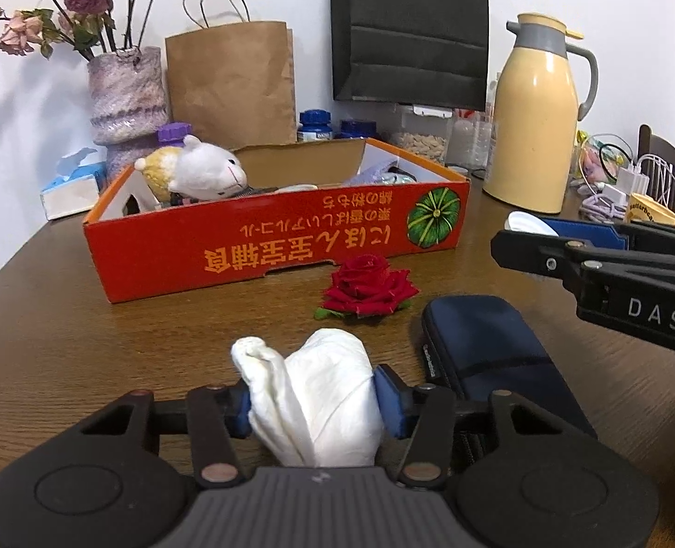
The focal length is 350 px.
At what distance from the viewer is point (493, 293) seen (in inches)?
10.65

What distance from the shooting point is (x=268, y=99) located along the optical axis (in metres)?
0.50

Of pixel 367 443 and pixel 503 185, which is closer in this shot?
pixel 367 443

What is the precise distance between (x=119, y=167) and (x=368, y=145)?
0.39 metres

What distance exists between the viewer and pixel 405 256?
1.036 feet

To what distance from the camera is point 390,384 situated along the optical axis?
114 mm

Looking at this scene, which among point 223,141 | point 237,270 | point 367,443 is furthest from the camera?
point 223,141

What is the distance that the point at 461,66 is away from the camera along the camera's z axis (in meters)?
0.50

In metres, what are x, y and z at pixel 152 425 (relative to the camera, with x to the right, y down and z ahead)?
(-0.049, 0.040, 0.077)

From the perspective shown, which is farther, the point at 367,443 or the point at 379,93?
the point at 379,93

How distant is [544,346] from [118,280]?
32.1cm

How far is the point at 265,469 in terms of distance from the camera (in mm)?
59

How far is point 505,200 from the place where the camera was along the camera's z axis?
1.577 ft

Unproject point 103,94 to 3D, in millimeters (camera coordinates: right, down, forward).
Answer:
(-343, -274, 378)

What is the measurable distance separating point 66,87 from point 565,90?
2.789ft

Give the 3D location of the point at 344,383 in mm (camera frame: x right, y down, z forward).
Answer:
(3, 41, 125)

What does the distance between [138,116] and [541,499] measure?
57.8cm

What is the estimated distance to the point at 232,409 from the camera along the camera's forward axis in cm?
9.6

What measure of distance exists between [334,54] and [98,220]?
499 mm

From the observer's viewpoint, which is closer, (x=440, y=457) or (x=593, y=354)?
(x=440, y=457)

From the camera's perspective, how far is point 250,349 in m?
0.13

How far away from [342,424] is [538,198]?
0.48 m

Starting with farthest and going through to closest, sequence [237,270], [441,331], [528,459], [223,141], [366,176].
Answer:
[223,141]
[366,176]
[237,270]
[441,331]
[528,459]
